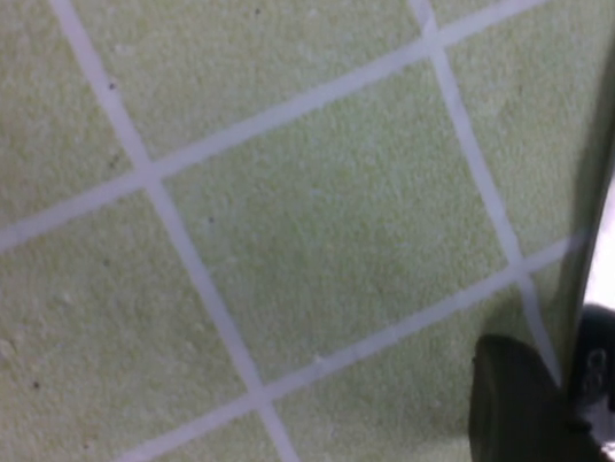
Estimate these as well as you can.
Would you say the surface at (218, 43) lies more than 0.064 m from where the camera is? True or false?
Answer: True.
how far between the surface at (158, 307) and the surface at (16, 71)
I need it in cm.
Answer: 4.0
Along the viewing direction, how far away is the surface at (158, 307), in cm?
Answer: 10.9
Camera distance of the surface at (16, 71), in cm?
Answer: 10.1
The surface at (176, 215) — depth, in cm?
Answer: 10.7
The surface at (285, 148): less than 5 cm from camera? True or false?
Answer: False.
